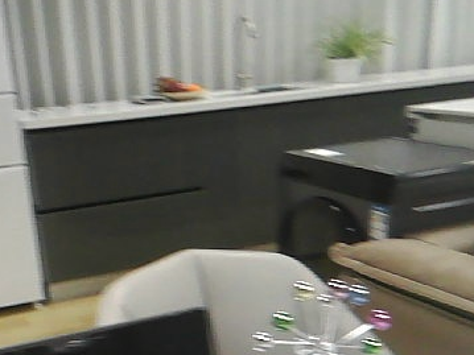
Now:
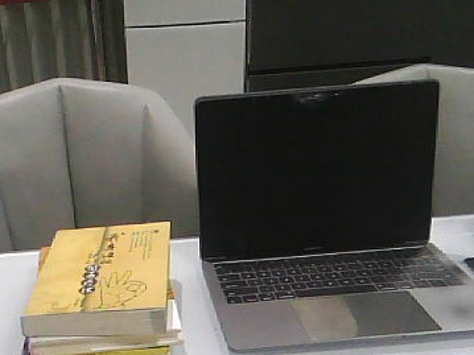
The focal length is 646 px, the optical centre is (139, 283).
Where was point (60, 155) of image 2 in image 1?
out of view
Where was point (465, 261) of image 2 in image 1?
out of view
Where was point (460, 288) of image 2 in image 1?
out of view
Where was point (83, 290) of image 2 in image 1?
out of view
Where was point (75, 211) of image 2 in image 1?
out of view
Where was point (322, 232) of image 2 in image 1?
out of view
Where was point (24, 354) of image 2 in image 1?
out of view
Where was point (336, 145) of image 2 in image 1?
out of view
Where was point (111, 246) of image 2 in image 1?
out of view
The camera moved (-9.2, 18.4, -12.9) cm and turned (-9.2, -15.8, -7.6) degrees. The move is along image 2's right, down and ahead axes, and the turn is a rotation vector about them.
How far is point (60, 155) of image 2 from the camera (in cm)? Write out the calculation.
Match in image 1: out of view, so can't triangulate
Depth ≈ 115.5 cm
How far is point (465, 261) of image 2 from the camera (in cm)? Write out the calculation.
Match in image 1: out of view, so can't triangulate
Depth ≈ 81.6 cm
